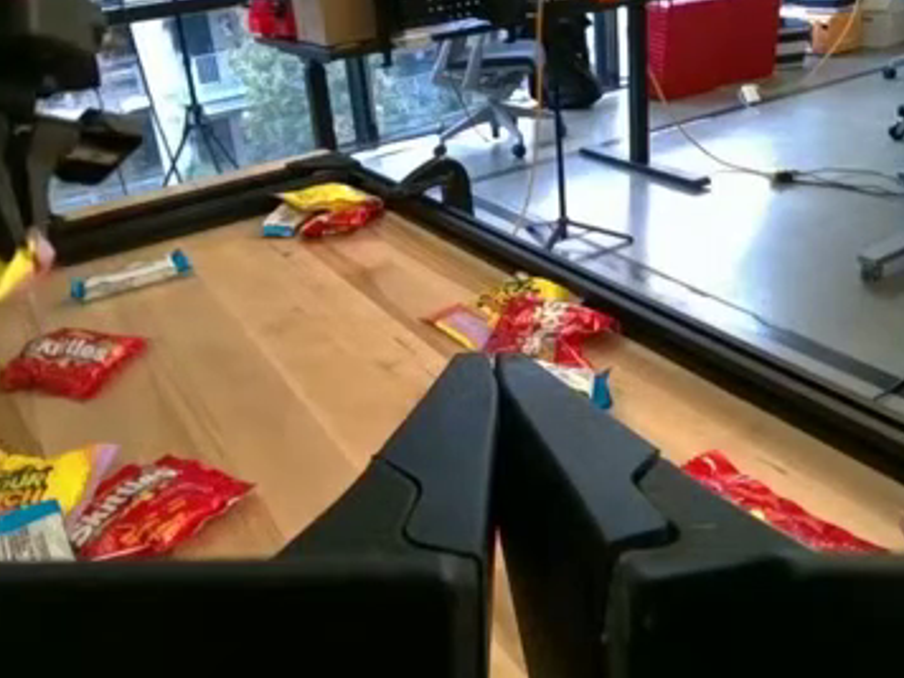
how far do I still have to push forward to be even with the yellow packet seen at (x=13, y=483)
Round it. It's 23 cm.
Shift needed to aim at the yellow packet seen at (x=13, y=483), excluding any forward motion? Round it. It needs 21 cm to the left and 19 cm down.
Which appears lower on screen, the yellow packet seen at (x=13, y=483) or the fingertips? In the shot, the yellow packet seen at (x=13, y=483) appears lower than the fingertips.
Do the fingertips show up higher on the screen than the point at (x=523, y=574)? Yes.
